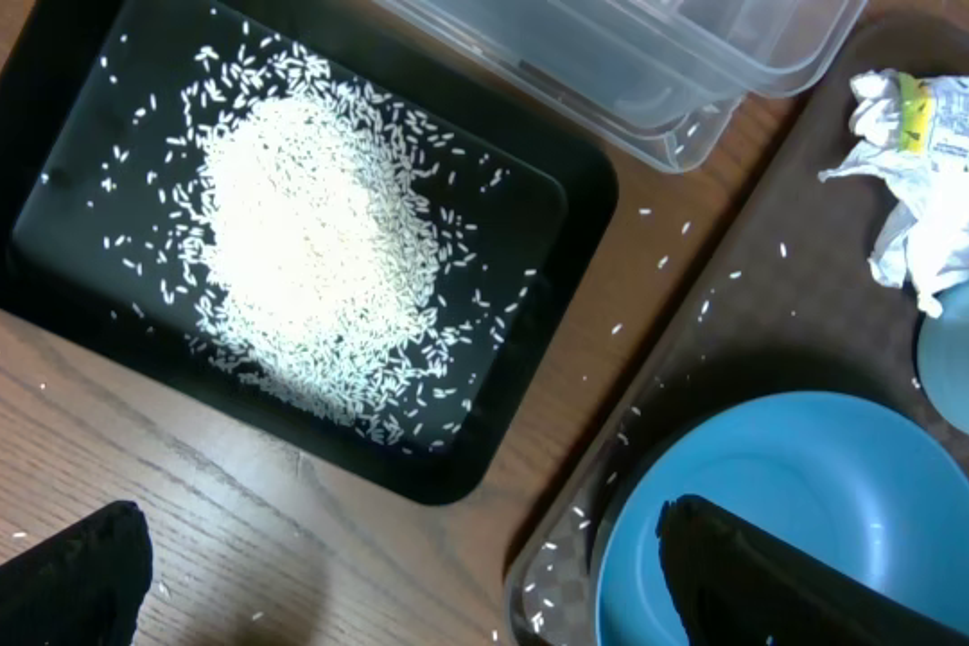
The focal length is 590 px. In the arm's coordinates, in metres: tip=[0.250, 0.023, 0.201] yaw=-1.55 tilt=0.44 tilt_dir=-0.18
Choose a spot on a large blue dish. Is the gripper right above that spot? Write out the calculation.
Large blue dish: at (813, 463)
Going straight down, the gripper lands at: (360, 380)
Offset right in the image ≈ 0.247 m
Offset up in the image ≈ -0.045 m
Image right, in the arm's axes = (cos(yaw), sin(yaw)) = (cos(-1.55), sin(-1.55)) = (0.021, -1.000)
Image up, in the arm's axes = (-sin(yaw), cos(yaw)) = (1.000, 0.021)
Move = offset right * image right + offset up * image up = 0.247 * (0.021, -1.000) + (-0.045) * (1.000, 0.021) = (-0.040, -0.248) m
Goal = tip + move = (0.250, 0.023) + (-0.040, -0.248) = (0.210, -0.225) m
Distance to move = sqrt((-0.040)^2 + (-0.248)^2) = 0.251 m
Lined up (within 0.02 m)? 0.251 >= 0.02, so no
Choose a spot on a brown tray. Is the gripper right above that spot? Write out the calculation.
Brown tray: at (801, 329)
Going straight down, the gripper lands at: (360, 380)
Offset right in the image ≈ 0.242 m
Offset up in the image ≈ 0.028 m
Image right, in the arm's axes = (cos(yaw), sin(yaw)) = (cos(-1.55), sin(-1.55)) = (0.021, -1.000)
Image up, in the arm's axes = (-sin(yaw), cos(yaw)) = (1.000, 0.021)
Move = offset right * image right + offset up * image up = 0.242 * (0.021, -1.000) + 0.028 * (1.000, 0.021) = (0.033, -0.241) m
Goal = tip + move = (0.250, 0.023) + (0.033, -0.241) = (0.283, -0.218) m
Distance to move = sqrt(0.033^2 + (-0.241)^2) = 0.243 m
Lined up (within 0.02 m)? 0.243 >= 0.02, so no
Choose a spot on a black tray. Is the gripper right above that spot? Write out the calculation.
Black tray: at (11, 235)
Going straight down, the gripper lands at: (360, 380)
Offset right in the image ≈ -0.174 m
Offset up in the image ≈ 0.073 m
Image right, in the arm's axes = (cos(yaw), sin(yaw)) = (cos(-1.55), sin(-1.55)) = (0.021, -1.000)
Image up, in the arm's axes = (-sin(yaw), cos(yaw)) = (1.000, 0.021)
Move = offset right * image right + offset up * image up = -0.174 * (0.021, -1.000) + 0.073 * (1.000, 0.021) = (0.069, 0.176) m
Goal = tip + move = (0.250, 0.023) + (0.069, 0.176) = (0.319, 0.199) m
Distance to move = sqrt(0.069^2 + 0.176^2) = 0.189 m
Lined up (within 0.02 m)? 0.189 >= 0.02, so no
